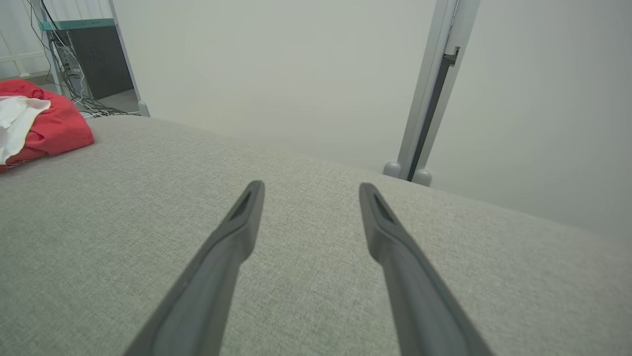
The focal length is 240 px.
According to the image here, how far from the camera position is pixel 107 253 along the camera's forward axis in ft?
0.590

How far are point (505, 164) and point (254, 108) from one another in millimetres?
620

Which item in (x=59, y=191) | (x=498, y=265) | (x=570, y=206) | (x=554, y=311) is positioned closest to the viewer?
(x=554, y=311)

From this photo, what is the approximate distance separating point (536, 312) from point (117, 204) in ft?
1.169

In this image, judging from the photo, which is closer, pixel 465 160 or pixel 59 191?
pixel 59 191

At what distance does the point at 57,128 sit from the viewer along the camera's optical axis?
0.987ft

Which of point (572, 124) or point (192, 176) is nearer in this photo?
point (192, 176)

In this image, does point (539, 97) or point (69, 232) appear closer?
point (69, 232)

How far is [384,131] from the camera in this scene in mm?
555

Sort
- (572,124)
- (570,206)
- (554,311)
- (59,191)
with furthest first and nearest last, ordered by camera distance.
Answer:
1. (570,206)
2. (572,124)
3. (59,191)
4. (554,311)

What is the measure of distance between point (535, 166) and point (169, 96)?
1044mm

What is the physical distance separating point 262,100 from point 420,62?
0.405 m

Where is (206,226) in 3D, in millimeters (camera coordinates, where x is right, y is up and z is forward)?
(-94, -45, 208)

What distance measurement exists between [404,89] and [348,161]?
22.0 centimetres

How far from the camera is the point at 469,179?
52.0cm

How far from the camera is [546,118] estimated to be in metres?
0.410

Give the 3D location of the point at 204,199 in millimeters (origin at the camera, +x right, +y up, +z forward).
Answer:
(-110, -24, 241)

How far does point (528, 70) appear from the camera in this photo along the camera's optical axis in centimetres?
39.3

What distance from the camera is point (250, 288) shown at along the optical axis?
0.162m

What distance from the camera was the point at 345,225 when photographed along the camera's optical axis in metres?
0.218

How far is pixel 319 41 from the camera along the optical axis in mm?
524

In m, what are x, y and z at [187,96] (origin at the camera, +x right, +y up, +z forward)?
(-0.416, 0.261, 0.789)

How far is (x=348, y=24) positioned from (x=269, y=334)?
536 millimetres
